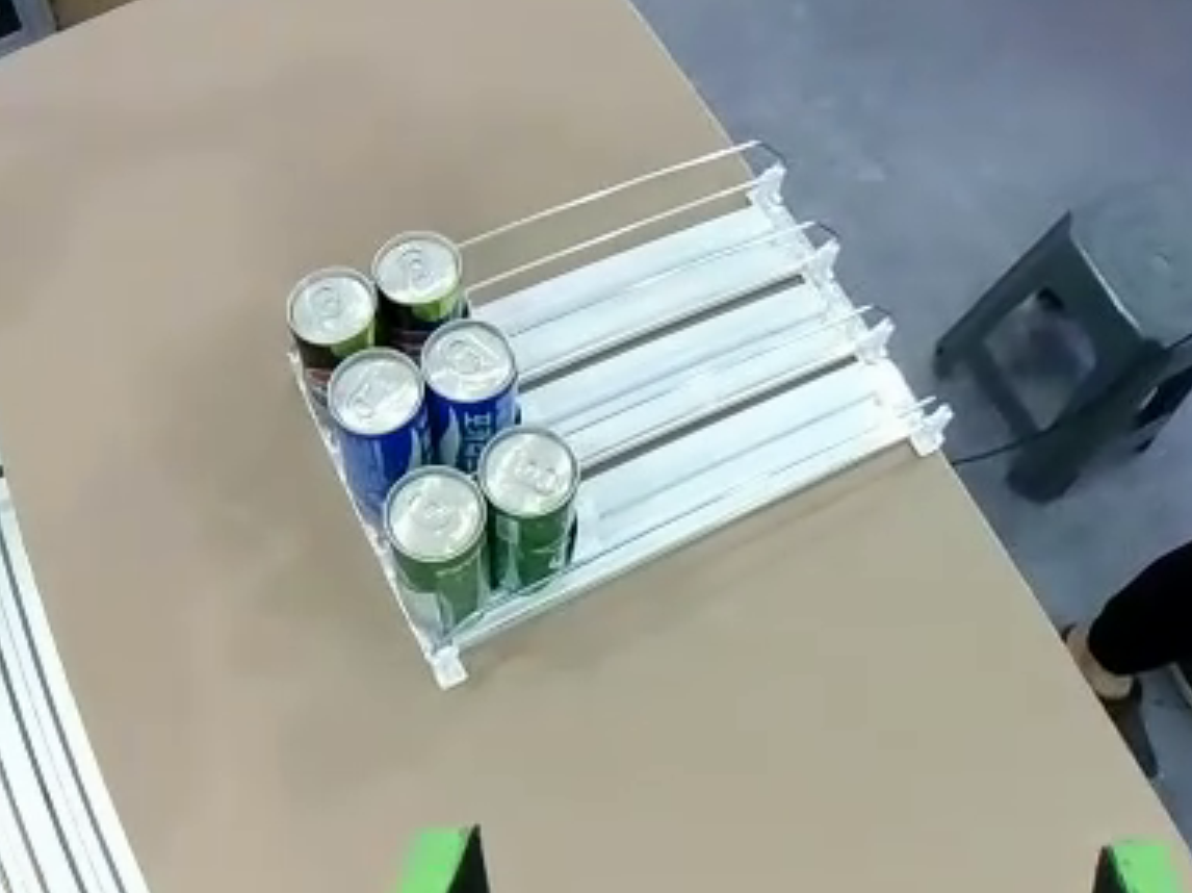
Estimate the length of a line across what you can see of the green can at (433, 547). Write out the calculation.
Physical span ~ 4.6 cm
Edge pixels: (395, 549), (486, 545)
Span in the image = sqrt((486 - 395)**2 + (549 - 545)**2) = 91 px
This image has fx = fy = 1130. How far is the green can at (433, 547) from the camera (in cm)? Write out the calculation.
Depth = focal length * physical span / span in the image = 1130 * 4.6 / 91 = 57.1 cm
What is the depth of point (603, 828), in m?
0.642
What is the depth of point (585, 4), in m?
0.875
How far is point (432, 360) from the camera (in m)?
0.573
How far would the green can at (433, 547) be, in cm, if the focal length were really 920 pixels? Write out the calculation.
Depth = focal length * physical span / span in the image = 920 * 4.6 / 91 = 46.5 cm
